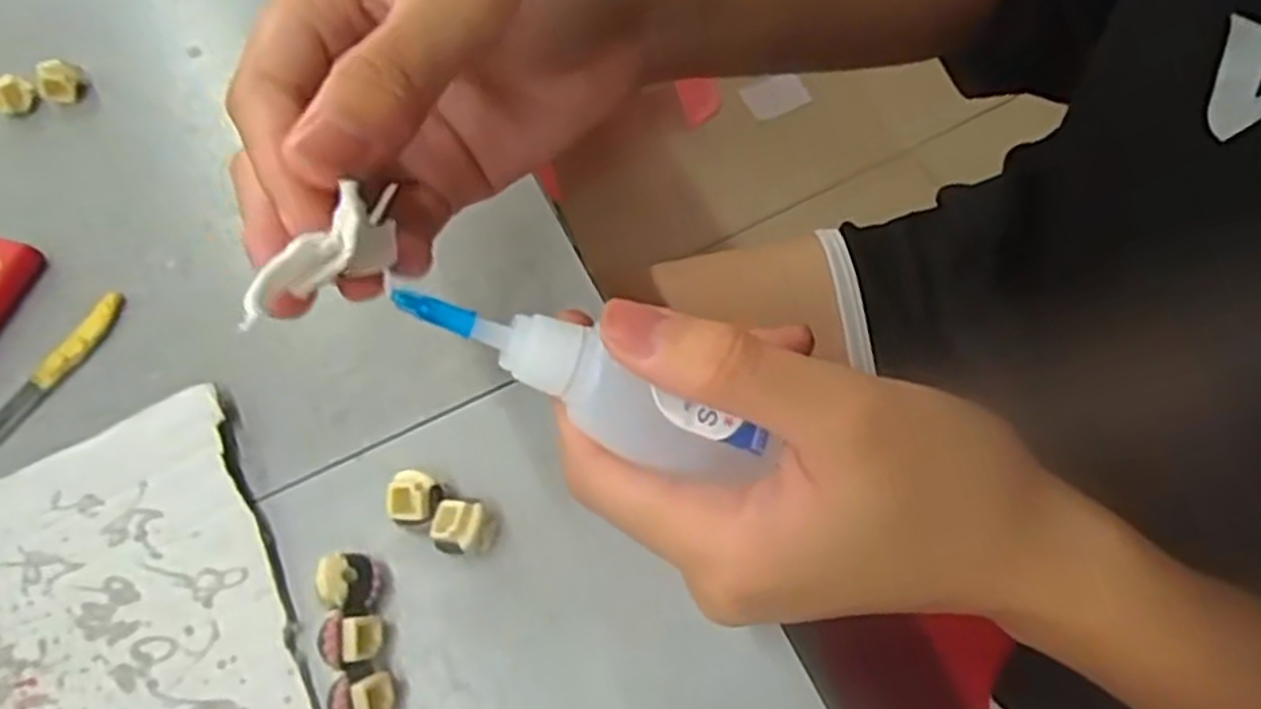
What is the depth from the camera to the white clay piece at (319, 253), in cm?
16.7
